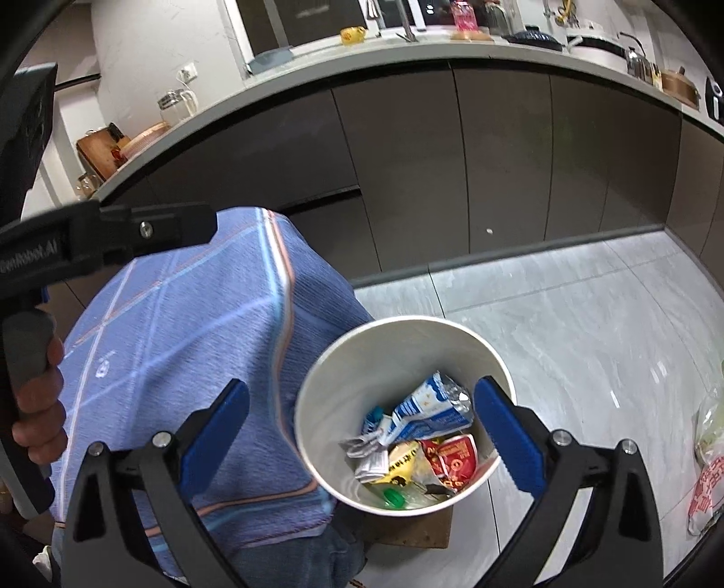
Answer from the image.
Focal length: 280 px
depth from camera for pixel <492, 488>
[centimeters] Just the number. 47.5
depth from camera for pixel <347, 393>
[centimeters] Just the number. 32.5
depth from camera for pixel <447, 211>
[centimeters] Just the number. 85.1
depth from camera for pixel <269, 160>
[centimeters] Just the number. 70.9
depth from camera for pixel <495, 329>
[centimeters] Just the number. 78.9
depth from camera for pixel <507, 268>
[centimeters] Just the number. 95.4
